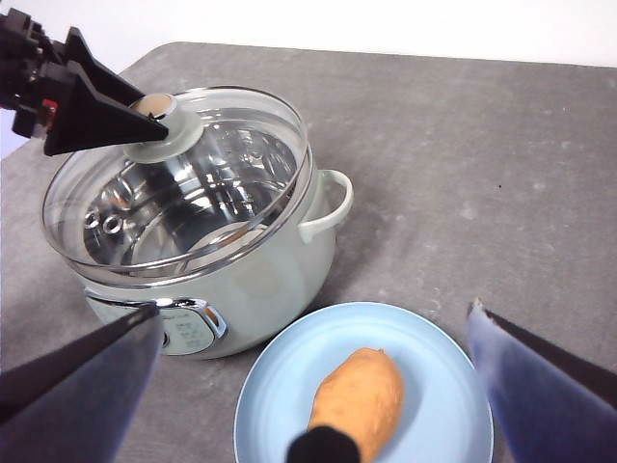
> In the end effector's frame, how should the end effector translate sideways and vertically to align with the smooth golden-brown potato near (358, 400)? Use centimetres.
Right: 3.1 cm, down: 15.6 cm.
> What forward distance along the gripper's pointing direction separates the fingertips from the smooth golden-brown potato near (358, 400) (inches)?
5.2 in.
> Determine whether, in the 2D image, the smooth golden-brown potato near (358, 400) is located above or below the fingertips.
Below.
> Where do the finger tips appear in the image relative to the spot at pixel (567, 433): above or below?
Above.
